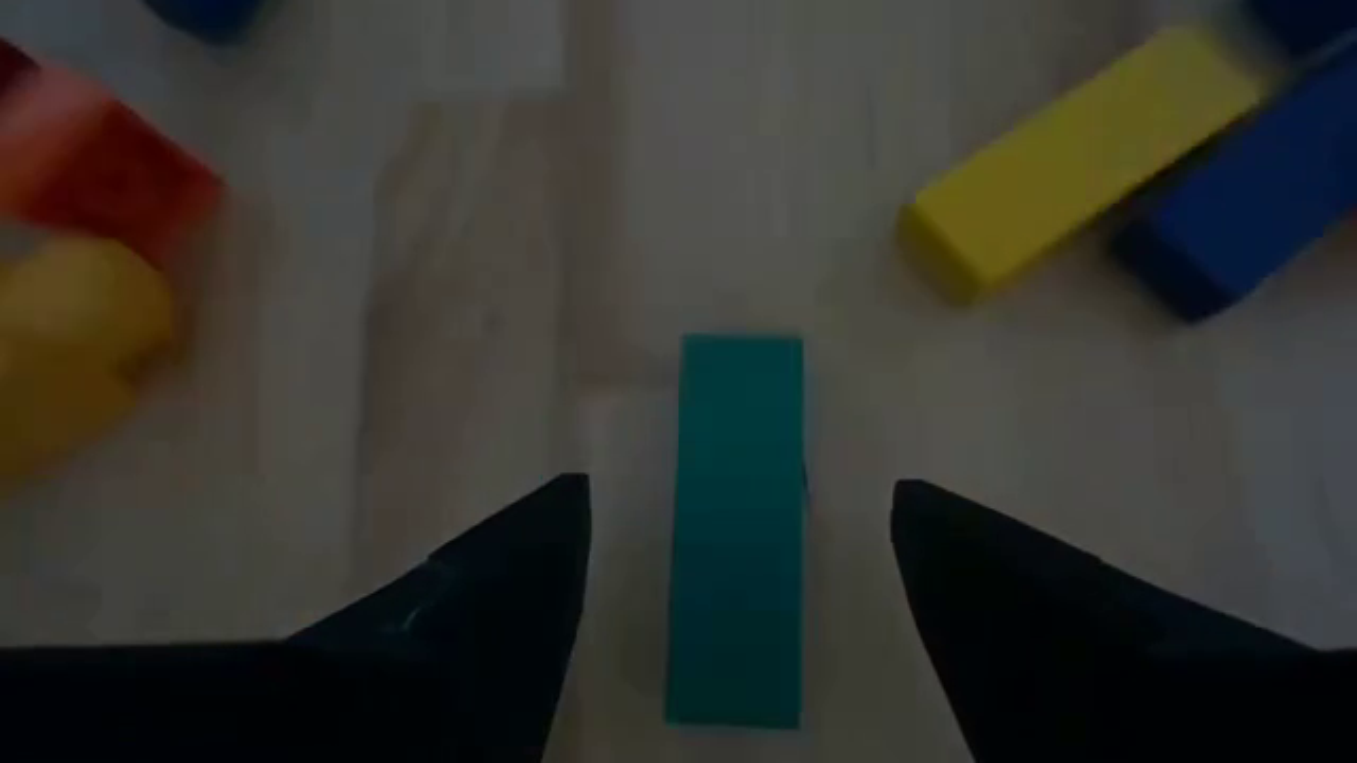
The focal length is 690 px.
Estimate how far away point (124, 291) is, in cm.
14.5
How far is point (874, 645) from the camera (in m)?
0.134
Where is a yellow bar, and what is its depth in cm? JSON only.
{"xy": [1071, 155], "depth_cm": 14.1}
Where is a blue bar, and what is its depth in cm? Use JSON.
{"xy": [1245, 189], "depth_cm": 13.8}
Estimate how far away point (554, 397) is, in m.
0.152
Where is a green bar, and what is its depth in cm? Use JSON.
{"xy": [738, 520], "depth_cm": 12.3}
